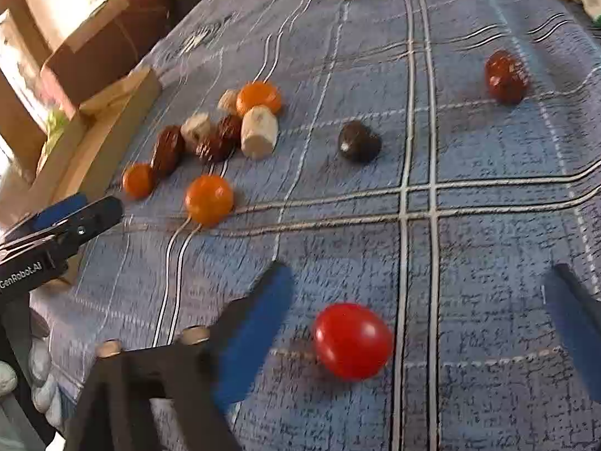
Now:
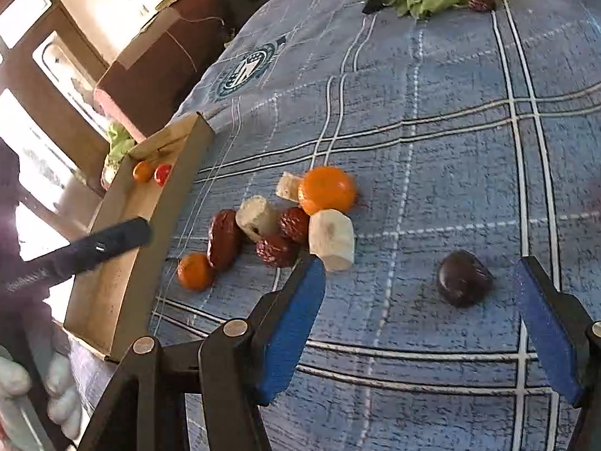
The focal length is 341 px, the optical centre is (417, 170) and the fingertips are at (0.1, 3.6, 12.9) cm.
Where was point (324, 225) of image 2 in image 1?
[254, 115]
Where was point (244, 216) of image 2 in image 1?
[187, 126]
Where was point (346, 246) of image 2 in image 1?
[269, 130]
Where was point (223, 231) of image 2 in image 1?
[167, 143]
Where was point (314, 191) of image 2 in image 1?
[249, 97]
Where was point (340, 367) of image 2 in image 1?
[256, 223]
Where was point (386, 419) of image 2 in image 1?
[290, 259]
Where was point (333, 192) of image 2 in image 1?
[264, 98]
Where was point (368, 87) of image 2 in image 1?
[299, 41]
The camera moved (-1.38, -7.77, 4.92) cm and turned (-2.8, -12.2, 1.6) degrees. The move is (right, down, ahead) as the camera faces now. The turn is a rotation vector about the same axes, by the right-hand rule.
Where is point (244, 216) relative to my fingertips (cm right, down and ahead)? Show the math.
In image 1: (187, 126)
Lens distortion: too large to triangulate
Estimated depth ≈ 22.1 cm
Right of the camera ≈ -12.4 cm
Down from the camera ≈ 3.3 cm
Offset = (right, down, depth) - fingertips = (-12.4, 3.3, 22.1) - (0.1, 3.6, 12.9) = (-12.5, -0.3, 9.2) cm
Between the fingers? no
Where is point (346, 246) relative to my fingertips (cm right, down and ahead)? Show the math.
In image 1: (269, 130)
Lens distortion: small
Corrected for the turn = (269, 130) rotated by (2.8, 12.2, -1.6) degrees = (347, 119)
Disparity in y = 119 - 246 = -127 px
Pixels from centre = 119 - 170 = -51 px
Depth = (focal length × move down - pixels from centre × move ahead) / disparity = (341 × (-7.77) - (-51) × 4.92) / (-127) = (-2649.57 - (-250.92)) / (-127) = -2398.65 / (-127) = 18.9 cm
Right of the camera ≈ -4.1 cm
Down from the camera ≈ 4.4 cm
Offset = (right, down, depth) - fingertips = (-4.1, 4.4, 18.9) - (0.1, 3.6, 12.9) = (-4.2, 0.8, 6.0) cm
Between the fingers? no
